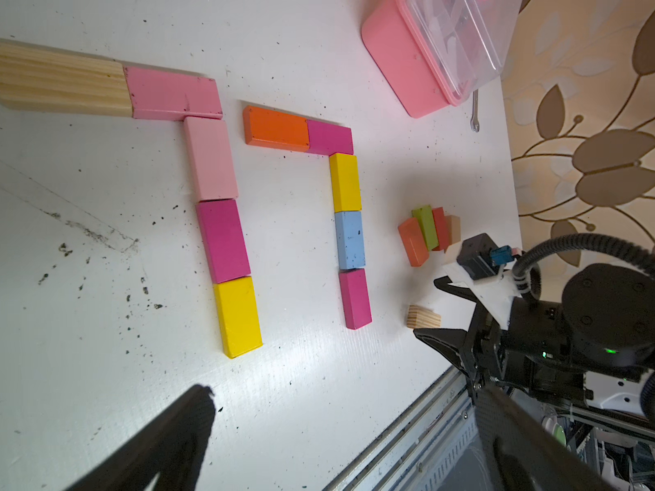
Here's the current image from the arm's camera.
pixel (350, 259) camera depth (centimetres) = 30.3
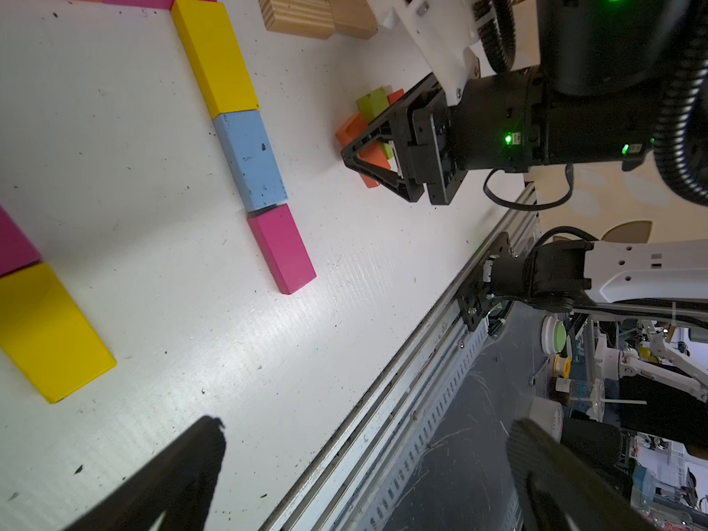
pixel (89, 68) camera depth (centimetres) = 16.4
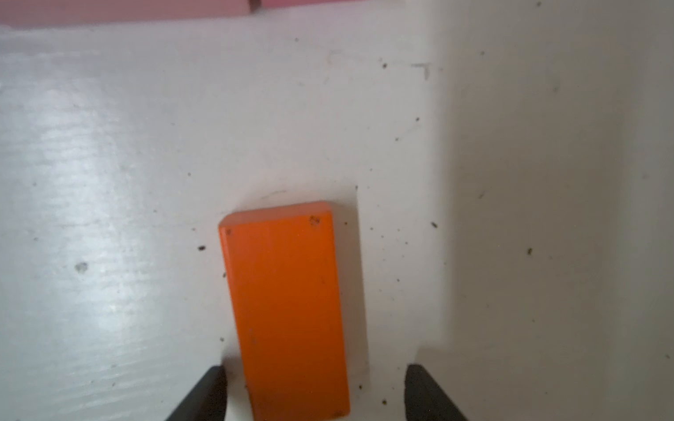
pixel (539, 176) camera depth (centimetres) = 10.7
